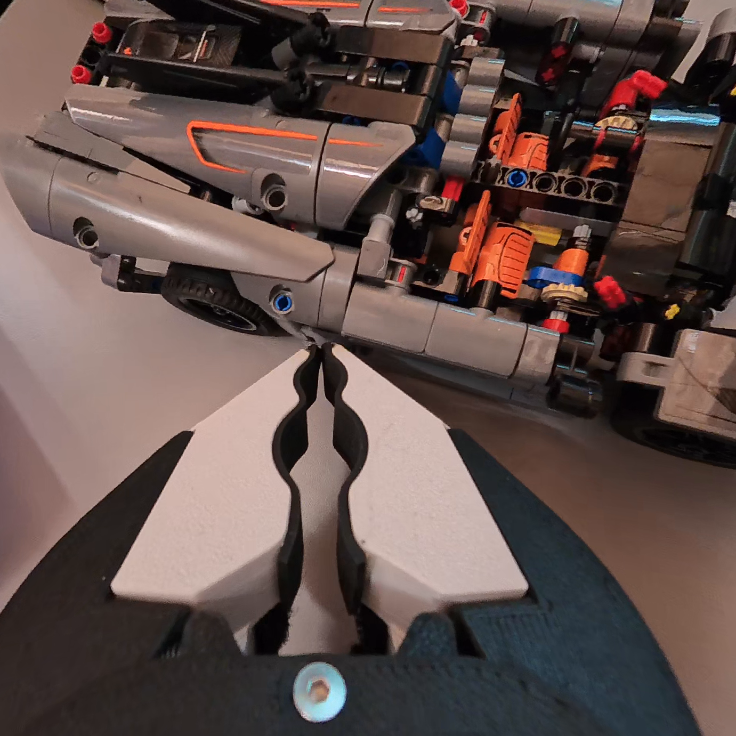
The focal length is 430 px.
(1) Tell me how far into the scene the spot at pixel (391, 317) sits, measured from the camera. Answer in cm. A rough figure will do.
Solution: Roughly 12cm from the viewpoint.
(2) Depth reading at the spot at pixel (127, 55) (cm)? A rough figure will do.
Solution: 11cm or so.
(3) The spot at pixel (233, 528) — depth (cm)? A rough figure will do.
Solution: 7cm from the camera.
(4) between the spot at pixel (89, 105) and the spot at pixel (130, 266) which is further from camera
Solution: The more distant is the spot at pixel (130, 266).
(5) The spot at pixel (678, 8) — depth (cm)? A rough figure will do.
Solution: The depth is 14cm.
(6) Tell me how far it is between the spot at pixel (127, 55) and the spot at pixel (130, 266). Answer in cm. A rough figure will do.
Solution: They're about 7cm apart.
